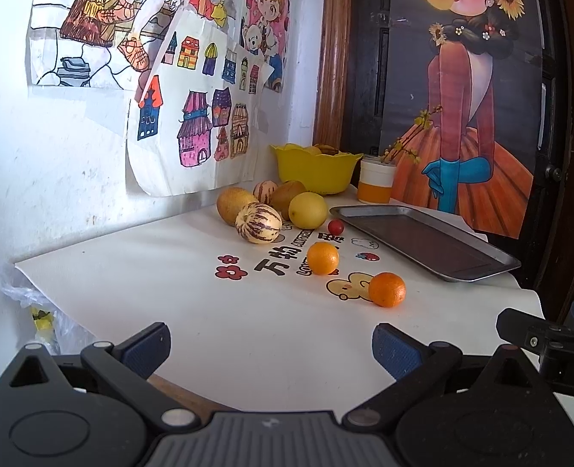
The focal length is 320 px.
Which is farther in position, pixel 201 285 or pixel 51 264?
pixel 201 285

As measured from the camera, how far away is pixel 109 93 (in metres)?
0.264

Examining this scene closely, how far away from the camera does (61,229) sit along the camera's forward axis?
9.60 inches

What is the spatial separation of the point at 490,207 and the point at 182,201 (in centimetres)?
98.0

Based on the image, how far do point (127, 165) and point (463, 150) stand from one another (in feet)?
3.198

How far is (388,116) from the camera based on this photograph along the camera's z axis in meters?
0.935

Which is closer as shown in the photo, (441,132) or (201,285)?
(201,285)

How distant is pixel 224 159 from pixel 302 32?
1.662ft

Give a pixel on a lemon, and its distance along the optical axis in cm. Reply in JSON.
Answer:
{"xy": [308, 210], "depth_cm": 43.3}

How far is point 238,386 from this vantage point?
16.1 cm

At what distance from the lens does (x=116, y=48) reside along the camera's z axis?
252mm

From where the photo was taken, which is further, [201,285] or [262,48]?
[262,48]

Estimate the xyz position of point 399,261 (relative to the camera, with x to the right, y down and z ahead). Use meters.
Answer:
(0.139, 0.033, 0.373)

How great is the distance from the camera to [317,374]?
0.179m

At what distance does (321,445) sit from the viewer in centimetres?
5.0

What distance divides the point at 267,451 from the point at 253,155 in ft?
2.018

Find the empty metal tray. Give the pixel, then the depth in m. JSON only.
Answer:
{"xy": [426, 239], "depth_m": 0.469}

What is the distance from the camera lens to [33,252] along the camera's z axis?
21.5 centimetres

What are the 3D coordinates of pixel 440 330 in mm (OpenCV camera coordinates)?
(129, 79, 235)
